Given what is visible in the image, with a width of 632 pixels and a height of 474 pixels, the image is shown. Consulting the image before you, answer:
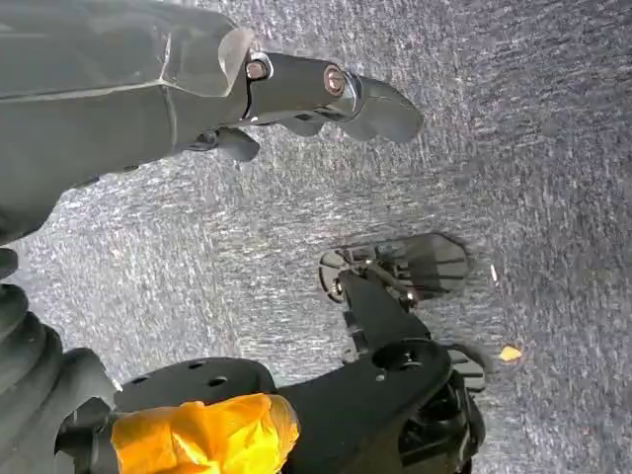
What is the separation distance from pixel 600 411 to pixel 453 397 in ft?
1.342

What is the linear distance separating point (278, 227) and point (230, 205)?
8.7 cm

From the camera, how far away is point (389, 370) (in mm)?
259

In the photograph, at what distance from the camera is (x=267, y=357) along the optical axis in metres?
0.701

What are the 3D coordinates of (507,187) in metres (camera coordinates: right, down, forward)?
(0.227, -0.059, 0.505)

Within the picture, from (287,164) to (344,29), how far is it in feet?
0.618

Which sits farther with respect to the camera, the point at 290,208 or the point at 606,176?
the point at 290,208

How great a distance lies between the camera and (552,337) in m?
0.523

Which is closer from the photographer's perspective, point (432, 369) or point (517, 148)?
point (432, 369)

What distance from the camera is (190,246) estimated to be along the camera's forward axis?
0.706m

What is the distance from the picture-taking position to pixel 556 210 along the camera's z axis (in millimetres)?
491

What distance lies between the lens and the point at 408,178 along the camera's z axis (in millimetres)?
547

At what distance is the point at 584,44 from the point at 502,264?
0.254 m

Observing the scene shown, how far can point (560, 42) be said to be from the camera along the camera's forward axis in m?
0.454

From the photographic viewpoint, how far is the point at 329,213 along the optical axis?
0.599 meters

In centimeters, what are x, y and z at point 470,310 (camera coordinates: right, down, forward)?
(20.2, 9.6, 55.4)

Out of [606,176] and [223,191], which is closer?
[606,176]

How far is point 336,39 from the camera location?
0.541m

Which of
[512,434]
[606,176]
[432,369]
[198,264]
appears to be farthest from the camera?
[198,264]

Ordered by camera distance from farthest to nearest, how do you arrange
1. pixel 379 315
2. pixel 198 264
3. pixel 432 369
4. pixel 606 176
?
pixel 198 264 → pixel 606 176 → pixel 379 315 → pixel 432 369

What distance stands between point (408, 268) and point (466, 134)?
0.182 m

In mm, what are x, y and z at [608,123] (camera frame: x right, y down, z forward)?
(313, -121, 454)

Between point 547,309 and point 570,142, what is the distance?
0.654 ft
